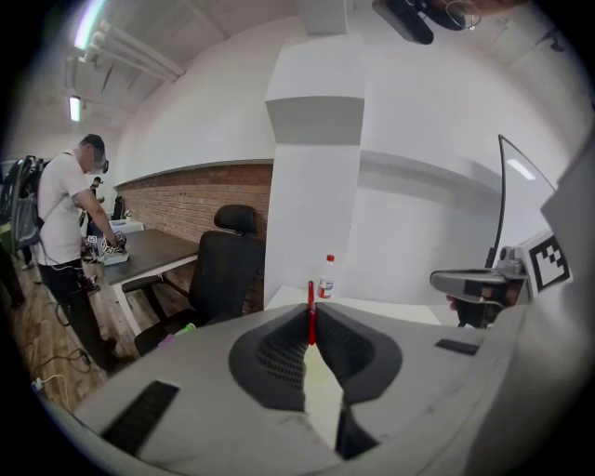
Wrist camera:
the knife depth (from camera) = can't see any knife
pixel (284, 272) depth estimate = 0.70 m
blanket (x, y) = blanket not visible
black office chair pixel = (218, 271)
